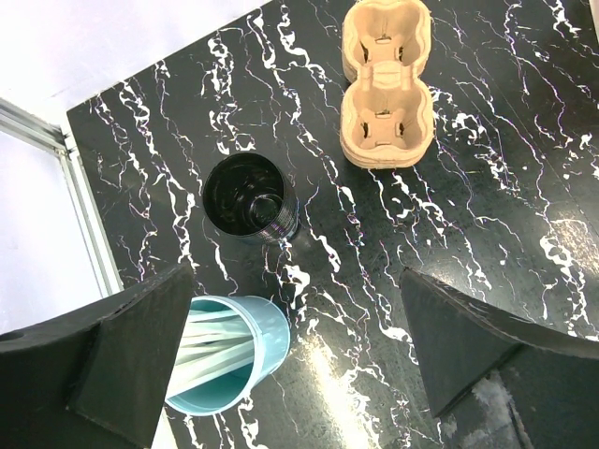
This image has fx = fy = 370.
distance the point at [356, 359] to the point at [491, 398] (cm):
40
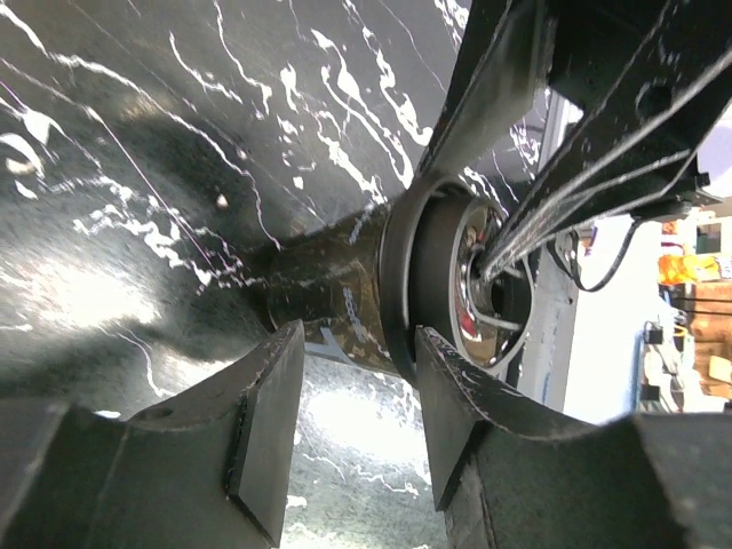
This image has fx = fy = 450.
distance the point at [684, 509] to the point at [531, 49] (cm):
17
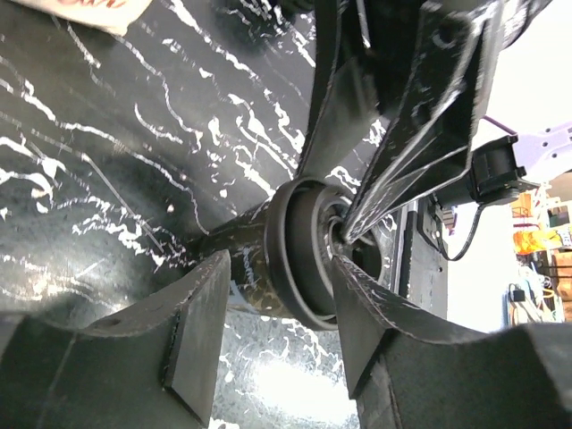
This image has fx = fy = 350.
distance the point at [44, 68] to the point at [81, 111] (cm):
3
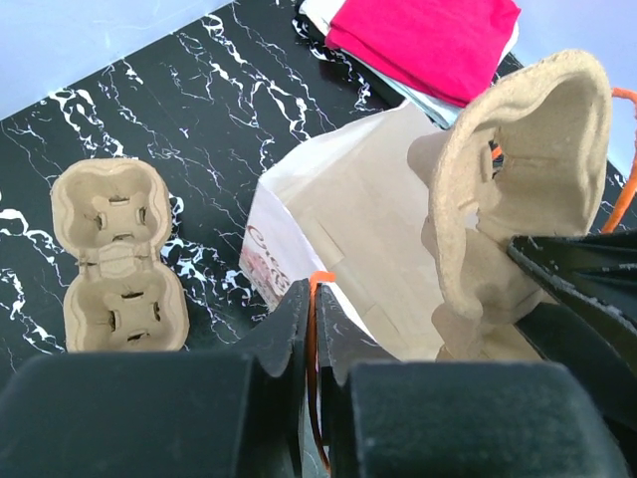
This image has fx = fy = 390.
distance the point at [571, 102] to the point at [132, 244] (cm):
37
